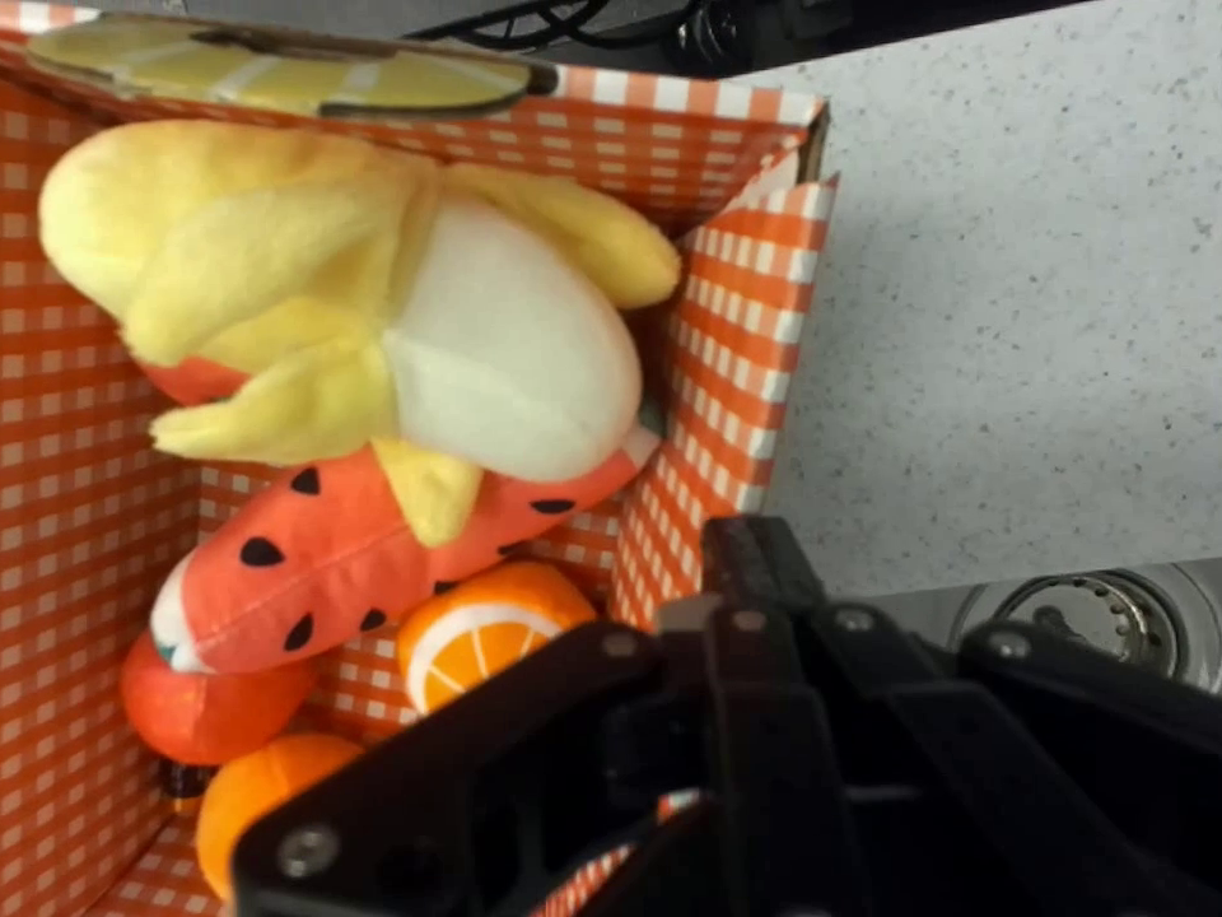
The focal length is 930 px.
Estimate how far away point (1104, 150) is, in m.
0.240
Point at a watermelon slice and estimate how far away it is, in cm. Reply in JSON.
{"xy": [323, 559], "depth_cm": 23.0}
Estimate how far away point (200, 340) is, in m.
0.157
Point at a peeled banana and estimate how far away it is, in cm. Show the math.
Pixel: (516, 345)
Opposite edges: (40, 219), (636, 406)
Apparent size = √((636 - 40)² + (406 - 219)²) = 625 px
Physical size ≈ 12.4 cm
Depth = focal length × physical size / apparent size = 930 × 12.4 / 625 = 18.5 cm
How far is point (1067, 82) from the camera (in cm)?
23.8
